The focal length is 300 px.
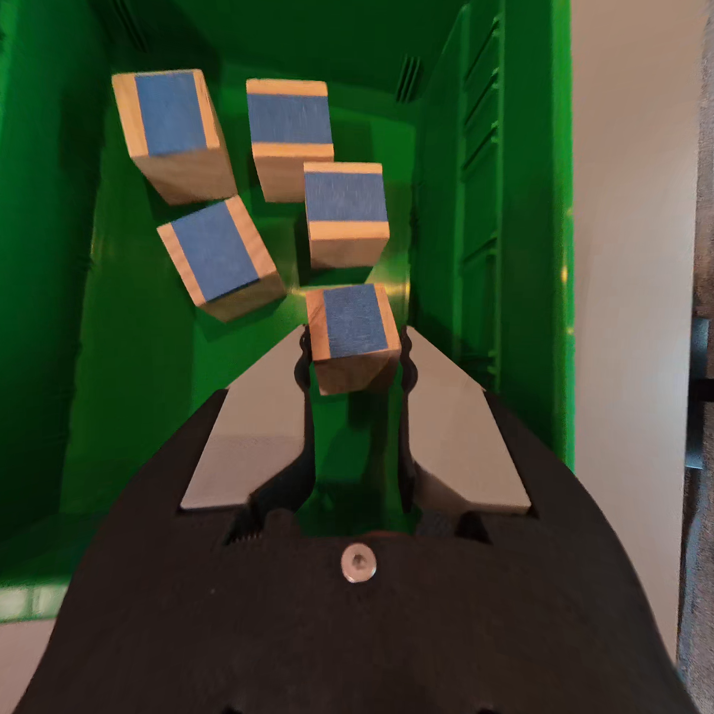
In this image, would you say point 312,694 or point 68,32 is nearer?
point 312,694

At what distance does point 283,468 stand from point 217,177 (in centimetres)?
16.1

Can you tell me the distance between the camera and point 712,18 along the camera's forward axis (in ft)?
4.171

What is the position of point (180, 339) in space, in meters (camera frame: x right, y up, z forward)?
(-0.099, 0.010, 0.168)

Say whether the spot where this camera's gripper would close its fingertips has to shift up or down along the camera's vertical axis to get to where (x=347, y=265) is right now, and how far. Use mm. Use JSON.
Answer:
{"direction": "up", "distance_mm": 41}

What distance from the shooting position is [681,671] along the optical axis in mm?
1033

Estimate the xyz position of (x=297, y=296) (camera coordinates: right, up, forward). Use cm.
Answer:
(-3.6, 3.6, 18.0)

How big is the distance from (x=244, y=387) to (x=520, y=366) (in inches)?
3.66

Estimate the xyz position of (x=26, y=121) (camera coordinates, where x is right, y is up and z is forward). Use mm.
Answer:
(-141, 101, 128)

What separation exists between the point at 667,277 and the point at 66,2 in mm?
392

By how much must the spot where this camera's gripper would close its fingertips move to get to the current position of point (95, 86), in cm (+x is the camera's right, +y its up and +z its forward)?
(-14.1, 13.2, 1.0)

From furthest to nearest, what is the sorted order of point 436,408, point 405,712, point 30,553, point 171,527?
point 30,553, point 436,408, point 171,527, point 405,712

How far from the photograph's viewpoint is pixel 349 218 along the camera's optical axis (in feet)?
0.482

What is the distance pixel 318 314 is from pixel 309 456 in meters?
0.075

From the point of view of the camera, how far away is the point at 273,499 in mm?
66

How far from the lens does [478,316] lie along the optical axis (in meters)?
0.128

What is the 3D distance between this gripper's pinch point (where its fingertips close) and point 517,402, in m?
0.080

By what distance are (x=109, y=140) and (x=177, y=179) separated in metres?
0.060

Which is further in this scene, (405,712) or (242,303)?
(242,303)

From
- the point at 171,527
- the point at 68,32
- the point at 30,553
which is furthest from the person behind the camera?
the point at 68,32

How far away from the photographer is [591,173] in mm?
218

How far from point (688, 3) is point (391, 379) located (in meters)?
0.401

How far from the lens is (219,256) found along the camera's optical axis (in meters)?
0.133

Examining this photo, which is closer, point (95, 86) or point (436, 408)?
point (436, 408)

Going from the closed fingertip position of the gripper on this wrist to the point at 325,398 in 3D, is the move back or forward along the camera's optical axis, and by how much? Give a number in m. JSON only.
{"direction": "forward", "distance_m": 0.025}

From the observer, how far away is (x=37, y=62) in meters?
0.131

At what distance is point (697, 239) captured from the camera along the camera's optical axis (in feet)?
3.839
